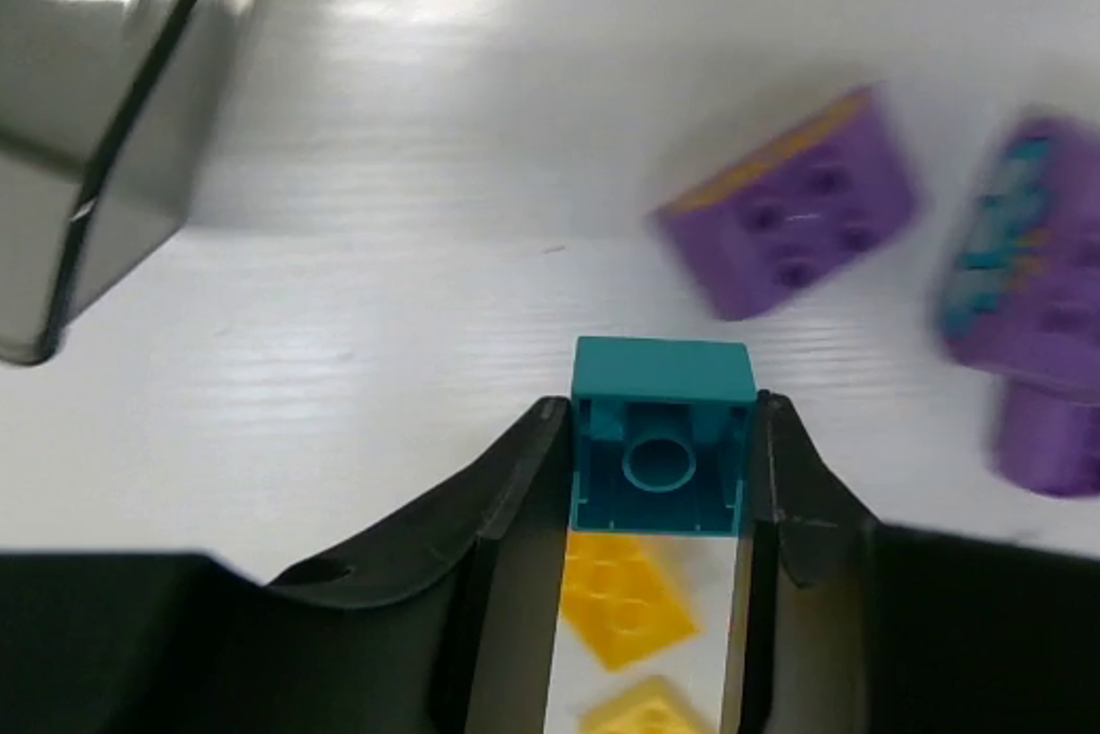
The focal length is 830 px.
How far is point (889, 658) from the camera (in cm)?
3.2
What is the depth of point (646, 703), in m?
0.265
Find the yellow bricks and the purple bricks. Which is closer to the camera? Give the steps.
Yellow bricks: at (639, 601), depth ~ 22.8 cm
Purple bricks: at (794, 206), depth ~ 18.8 cm
Depths: 18.8 < 22.8
Closer to the camera: purple bricks
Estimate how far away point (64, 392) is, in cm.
20.7
